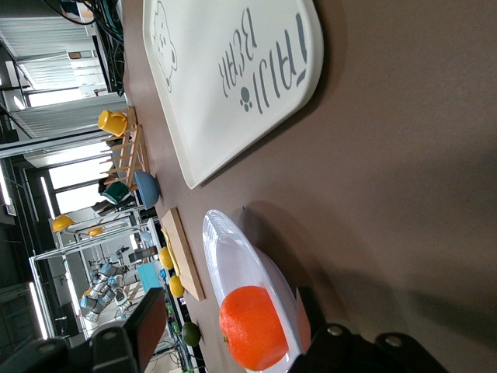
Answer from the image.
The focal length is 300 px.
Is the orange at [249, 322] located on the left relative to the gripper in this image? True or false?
false
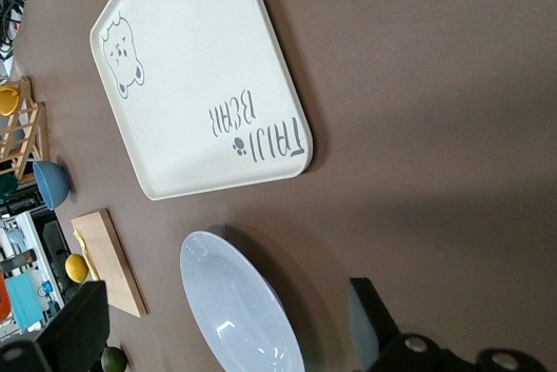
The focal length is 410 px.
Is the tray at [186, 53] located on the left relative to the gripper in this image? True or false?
true
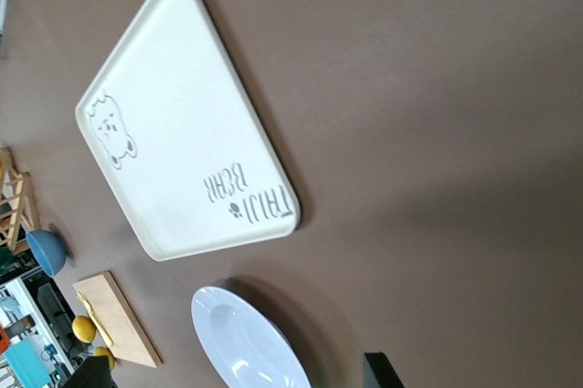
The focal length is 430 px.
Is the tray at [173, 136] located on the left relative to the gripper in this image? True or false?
true
